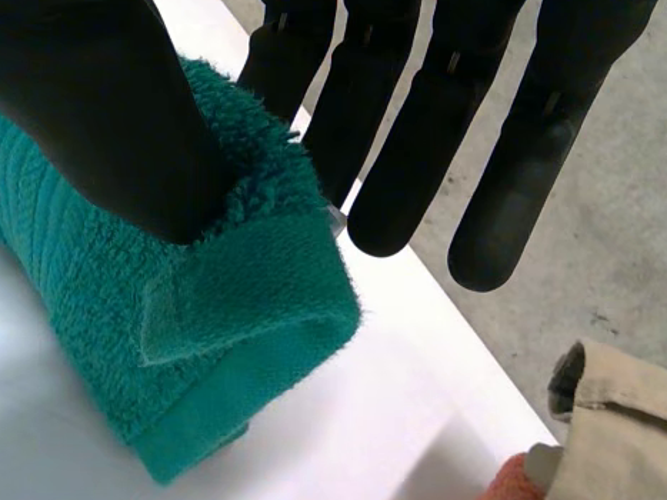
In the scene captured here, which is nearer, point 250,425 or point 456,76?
point 456,76

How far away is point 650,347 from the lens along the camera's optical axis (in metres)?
0.533

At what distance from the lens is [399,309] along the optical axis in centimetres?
47.6

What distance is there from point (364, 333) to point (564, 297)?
263 millimetres

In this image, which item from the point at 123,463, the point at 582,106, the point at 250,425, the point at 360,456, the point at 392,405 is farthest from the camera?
the point at 392,405

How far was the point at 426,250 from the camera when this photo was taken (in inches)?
24.33

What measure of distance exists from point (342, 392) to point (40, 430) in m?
0.181

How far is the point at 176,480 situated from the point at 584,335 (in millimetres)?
464

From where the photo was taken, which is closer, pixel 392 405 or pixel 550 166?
pixel 550 166

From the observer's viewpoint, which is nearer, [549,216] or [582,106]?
[582,106]

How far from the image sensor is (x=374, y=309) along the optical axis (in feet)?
1.444

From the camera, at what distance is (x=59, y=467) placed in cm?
17.3

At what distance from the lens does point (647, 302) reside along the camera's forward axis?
0.532 m

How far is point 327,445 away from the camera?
283 mm

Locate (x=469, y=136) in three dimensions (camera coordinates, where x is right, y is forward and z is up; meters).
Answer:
(0.138, 0.588, 0.116)

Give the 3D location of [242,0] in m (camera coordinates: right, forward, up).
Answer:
(-0.111, 0.685, 0.301)

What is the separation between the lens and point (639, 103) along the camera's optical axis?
0.524m

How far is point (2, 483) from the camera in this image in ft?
0.519

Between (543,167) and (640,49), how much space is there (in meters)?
0.485

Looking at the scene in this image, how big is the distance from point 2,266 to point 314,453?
16.3cm

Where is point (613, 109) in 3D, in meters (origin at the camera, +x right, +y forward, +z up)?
(0.257, 0.532, 0.129)

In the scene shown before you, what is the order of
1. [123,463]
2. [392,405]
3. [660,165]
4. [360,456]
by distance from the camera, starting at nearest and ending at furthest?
[123,463] → [360,456] → [392,405] → [660,165]

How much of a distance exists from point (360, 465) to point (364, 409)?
4.4 centimetres
